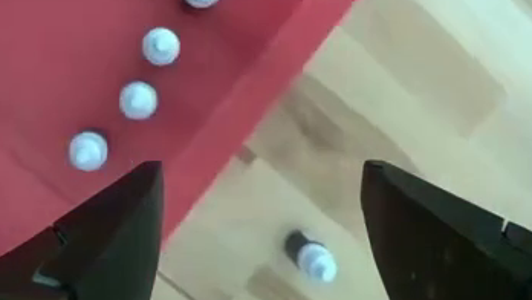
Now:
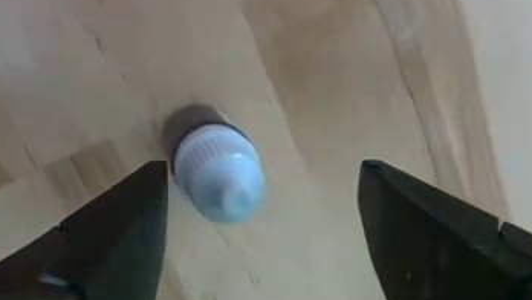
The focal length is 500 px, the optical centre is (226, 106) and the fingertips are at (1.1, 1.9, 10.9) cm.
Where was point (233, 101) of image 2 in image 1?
[311, 228]
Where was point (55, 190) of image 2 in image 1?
[252, 294]
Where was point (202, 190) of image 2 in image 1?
[314, 271]
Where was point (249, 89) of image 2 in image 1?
[316, 220]
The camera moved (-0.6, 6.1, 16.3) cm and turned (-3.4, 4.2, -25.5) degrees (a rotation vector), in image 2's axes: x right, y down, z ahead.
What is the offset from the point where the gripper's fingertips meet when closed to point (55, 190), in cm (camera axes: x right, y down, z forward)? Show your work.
In image 1: (252, 294)
Lens distortion: small
Corrected for the turn = (252, 294) rotated by (3.4, -4.2, 25.5) degrees = (141, 248)
Disparity in x = 141 - 55 = 86 px
Pixels from centre = 141 - 226 = -85 px
Depth = (focal length × move right - pixels from centre × move ahead) / disparity = (500 × (-0.6) - (-85) × 16.3) / 86 = (-300 - (-1385.5)) / 86 = 1085.5 / 86 = 12.6 cm
Right of the camera = (x - centre x) × depth / focal length = (55 - 226) × 12.6 / 500 = -4.3 cm
Down from the camera = (y - centre y) × depth / focal length = (190 - 106) × 12.6 / 500 = 2.1 cm
Offset = (right, down, depth) - fingertips = (-4.3, 2.1, 12.6) - (1.1, 1.9, 10.9) = (-5.4, 0.2, 1.7) cm
Between the fingers? no
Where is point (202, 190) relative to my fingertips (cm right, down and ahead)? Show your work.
In image 1: (314, 271)
Lens distortion: small
Corrected for the turn = (314, 271) rotated by (3.4, -4.2, 25.5) degrees = (206, 252)
Disparity in y = 252 - 190 = 62 px
Pixels from centre = 252 - 106 = 146 px
Depth = (focal length × move down - pixels from centre × move ahead) / disparity = (500 × 6.1 - 146 × 16.3) / 62 = (3050 - 2379.8) / 62 = 670.2 / 62 = 10.8 cm
Right of the camera = (x - centre x) × depth / focal length = (202 - 226) × 10.8 / 500 = -0.5 cm
Down from the camera = (y - centre y) × depth / focal length = (190 - 106) × 10.8 / 500 = 1.8 cm
Offset = (right, down, depth) - fingertips = (-0.5, 1.8, 10.8) - (1.1, 1.9, 10.9) = (-1.6, -0.1, -0.1) cm
Between the fingers? yes
